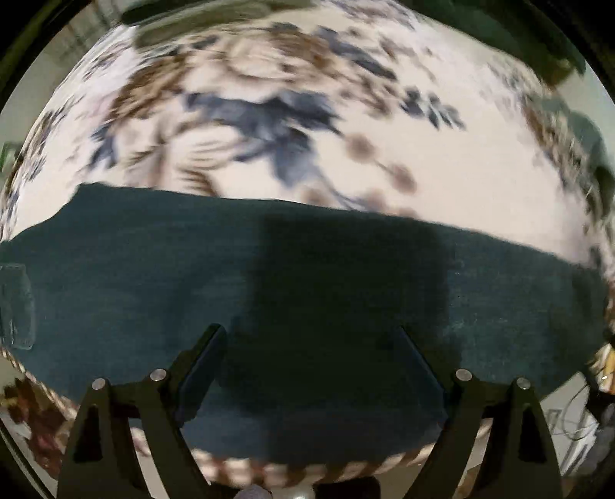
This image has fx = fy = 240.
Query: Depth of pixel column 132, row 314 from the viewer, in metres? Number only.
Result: 0.118
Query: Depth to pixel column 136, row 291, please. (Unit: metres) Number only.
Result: 0.121
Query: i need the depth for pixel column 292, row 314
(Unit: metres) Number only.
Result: 0.124
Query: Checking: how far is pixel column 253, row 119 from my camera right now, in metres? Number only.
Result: 0.160
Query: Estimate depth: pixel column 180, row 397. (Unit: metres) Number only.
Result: 0.060
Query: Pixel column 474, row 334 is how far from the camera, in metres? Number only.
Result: 0.120
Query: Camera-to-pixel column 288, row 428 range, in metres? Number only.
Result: 0.114
